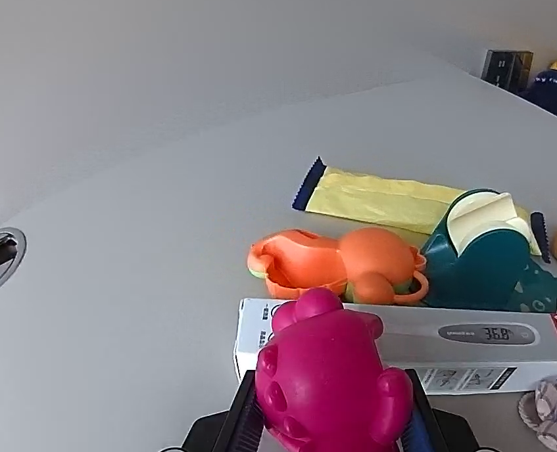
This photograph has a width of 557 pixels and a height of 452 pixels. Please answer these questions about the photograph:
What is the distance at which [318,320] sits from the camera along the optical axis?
9.8 centimetres

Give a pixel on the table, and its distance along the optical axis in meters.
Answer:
[68, 400], 0.142 meters

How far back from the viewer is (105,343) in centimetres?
16.5

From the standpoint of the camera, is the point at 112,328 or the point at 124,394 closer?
the point at 124,394

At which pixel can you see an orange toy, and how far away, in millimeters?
(342, 266), 166 millimeters

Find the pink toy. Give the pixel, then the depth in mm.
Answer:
(331, 400), 84 mm

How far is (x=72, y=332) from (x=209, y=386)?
0.246ft

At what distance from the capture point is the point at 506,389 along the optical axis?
13.6 cm

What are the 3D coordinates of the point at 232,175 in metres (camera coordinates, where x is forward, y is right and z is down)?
(0.266, -0.030, -0.033)

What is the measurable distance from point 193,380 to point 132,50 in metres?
0.213

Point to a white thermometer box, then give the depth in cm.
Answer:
(429, 349), 13.0 cm

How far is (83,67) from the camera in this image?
228 millimetres

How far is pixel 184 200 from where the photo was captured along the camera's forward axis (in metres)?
0.245

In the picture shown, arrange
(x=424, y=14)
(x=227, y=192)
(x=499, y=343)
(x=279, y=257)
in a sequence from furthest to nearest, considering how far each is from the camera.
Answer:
(x=424, y=14), (x=227, y=192), (x=279, y=257), (x=499, y=343)

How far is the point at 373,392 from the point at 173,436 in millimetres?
86

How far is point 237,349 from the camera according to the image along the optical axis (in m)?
0.133

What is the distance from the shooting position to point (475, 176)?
0.275 meters

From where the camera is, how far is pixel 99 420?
0.135 meters

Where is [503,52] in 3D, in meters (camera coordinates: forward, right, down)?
(0.521, 0.332, -0.287)

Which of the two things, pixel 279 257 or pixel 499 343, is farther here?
pixel 279 257

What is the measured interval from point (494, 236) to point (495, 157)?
0.604 feet
